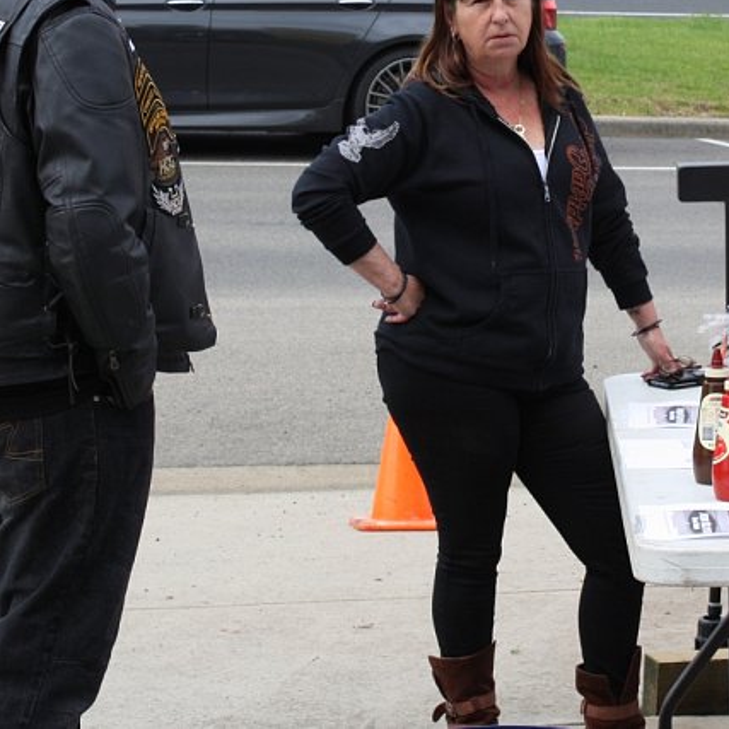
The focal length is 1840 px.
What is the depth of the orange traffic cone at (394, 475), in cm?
565.6
